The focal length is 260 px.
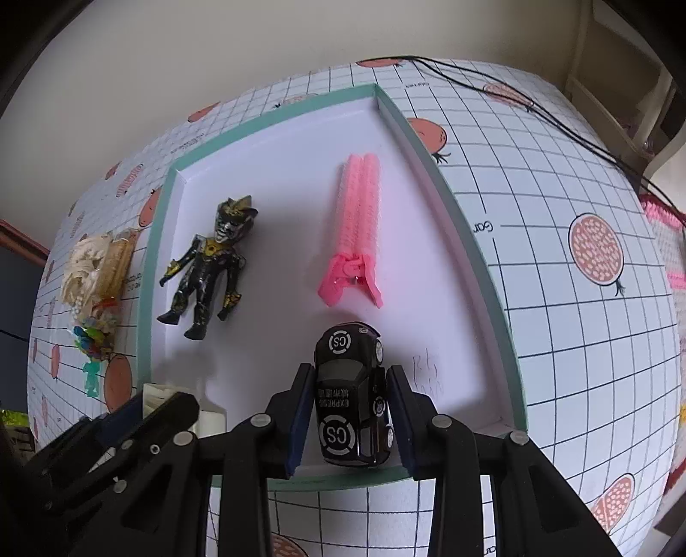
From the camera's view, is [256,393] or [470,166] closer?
[256,393]

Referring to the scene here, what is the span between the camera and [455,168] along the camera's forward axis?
0.177 metres

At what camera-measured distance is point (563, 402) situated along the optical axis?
4.51 inches

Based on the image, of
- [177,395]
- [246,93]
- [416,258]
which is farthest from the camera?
[246,93]

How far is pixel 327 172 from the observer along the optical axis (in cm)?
19.3

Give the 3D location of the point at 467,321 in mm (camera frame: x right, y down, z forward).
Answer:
(68, 11, 141)

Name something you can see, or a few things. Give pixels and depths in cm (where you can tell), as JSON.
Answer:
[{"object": "black toy car", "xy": [352, 394], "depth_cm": 10.7}, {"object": "black cable", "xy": [534, 106]}, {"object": "pink hair clip", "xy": [356, 232], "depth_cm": 14.5}]

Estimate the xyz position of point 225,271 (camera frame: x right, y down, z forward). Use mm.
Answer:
(-91, -23, 179)

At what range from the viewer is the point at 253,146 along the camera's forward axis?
225 mm

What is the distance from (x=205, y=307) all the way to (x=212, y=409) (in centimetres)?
7.1

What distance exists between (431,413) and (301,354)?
0.294ft

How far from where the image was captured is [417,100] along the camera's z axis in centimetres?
21.2

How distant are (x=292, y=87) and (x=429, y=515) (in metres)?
0.464

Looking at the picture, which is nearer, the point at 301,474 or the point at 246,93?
the point at 301,474

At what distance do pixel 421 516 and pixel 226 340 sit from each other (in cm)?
17.0

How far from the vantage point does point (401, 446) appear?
0.083m

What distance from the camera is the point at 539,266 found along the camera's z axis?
0.468ft

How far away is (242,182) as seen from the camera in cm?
21.1
